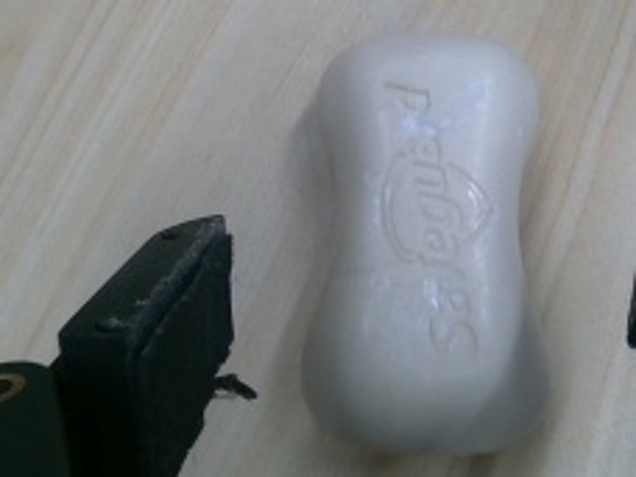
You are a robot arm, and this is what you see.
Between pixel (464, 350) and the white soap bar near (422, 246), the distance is 0.021 m.
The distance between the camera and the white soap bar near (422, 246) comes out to 0.119 m.
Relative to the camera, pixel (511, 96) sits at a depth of 0.127 m.
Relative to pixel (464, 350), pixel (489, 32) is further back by 0.048 m.
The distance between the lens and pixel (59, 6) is 0.181 m.
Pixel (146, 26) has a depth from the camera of 0.175 m.
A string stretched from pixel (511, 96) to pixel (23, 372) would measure 0.103 m.
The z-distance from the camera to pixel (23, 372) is 0.072 m.
